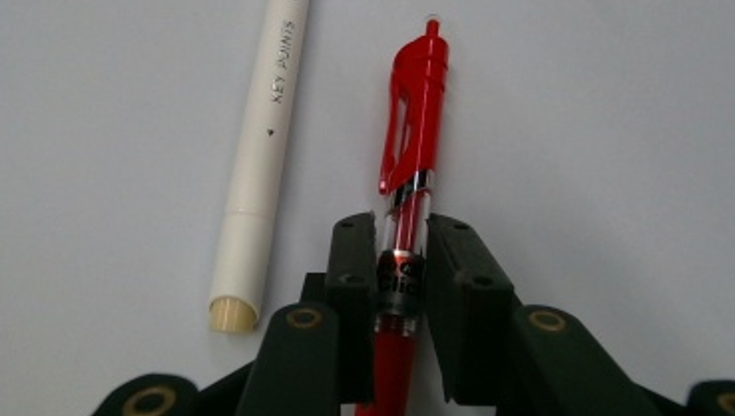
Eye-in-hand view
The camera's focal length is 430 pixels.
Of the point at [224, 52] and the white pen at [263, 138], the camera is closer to the white pen at [263, 138].
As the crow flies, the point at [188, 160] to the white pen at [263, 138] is 25 millimeters.
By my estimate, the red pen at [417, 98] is 121 millimeters from the camera.
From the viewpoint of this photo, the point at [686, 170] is 125 millimeters away.
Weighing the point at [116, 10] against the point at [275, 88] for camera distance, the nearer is the point at [275, 88].
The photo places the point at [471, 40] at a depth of 140 millimeters.
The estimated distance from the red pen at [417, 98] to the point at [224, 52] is 64 millimeters.
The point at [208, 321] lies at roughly 107 millimeters from the camera.
